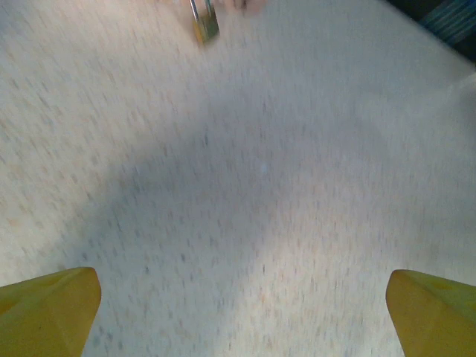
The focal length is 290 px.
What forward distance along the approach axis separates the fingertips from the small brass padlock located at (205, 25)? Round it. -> 0.25 meters
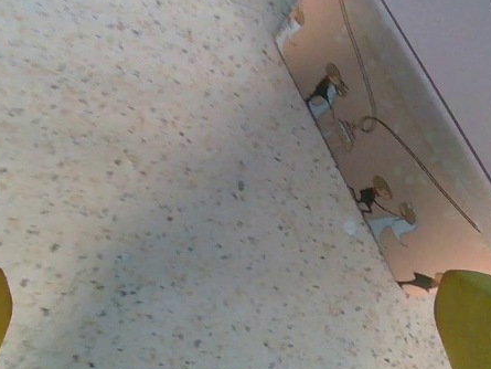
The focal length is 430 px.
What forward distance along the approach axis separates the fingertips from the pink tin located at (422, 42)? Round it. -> 0.11 meters
